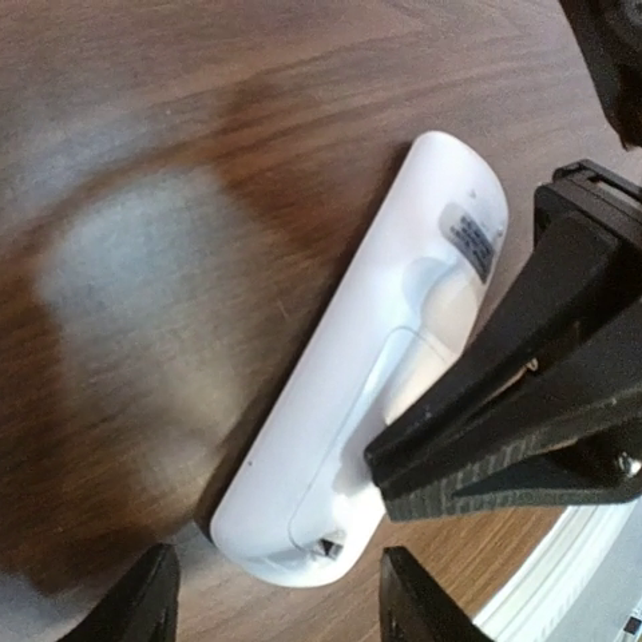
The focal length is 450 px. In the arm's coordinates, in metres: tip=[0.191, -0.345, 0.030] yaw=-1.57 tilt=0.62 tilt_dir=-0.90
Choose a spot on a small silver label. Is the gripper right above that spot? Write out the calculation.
Small silver label: pixel (459, 226)
Spot straight below the gripper: (263, 554)
Offset right in the picture: about 0.057 m
Offset up in the picture: about 0.082 m
Picture right, in the arm's axes = (cos(yaw), sin(yaw)) = (cos(-1.57), sin(-1.57)) = (0.001, -1.000)
Picture up, in the arm's axes = (-sin(yaw), cos(yaw)) = (1.000, 0.001)
Move = offset right * picture right + offset up * picture up = 0.057 * (0.001, -1.000) + 0.082 * (1.000, 0.001) = (0.082, -0.057) m
New position = tip + move = (0.191, -0.345) + (0.082, -0.057) = (0.273, -0.402) m
Distance to move = sqrt(0.082^2 + (-0.057)^2) = 0.100 m
Lined up (within 0.02 m)? 0.100 >= 0.02, so no
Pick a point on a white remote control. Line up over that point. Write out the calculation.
White remote control: pixel (298, 514)
Spot straight below the gripper: (263, 554)
Offset right in the picture: about 0.008 m
Offset up in the picture: about 0.010 m
Picture right, in the arm's axes = (cos(yaw), sin(yaw)) = (cos(-1.57), sin(-1.57)) = (0.001, -1.000)
Picture up, in the arm's axes = (-sin(yaw), cos(yaw)) = (1.000, 0.001)
Move = offset right * picture right + offset up * picture up = 0.008 * (0.001, -1.000) + 0.010 * (1.000, 0.001) = (0.010, -0.008) m
New position = tip + move = (0.191, -0.345) + (0.010, -0.008) = (0.201, -0.353) m
Distance to move = sqrt(0.010^2 + (-0.008)^2) = 0.013 m
Lined up to begin with (within 0.02 m)? 0.013 < 0.02, so yes
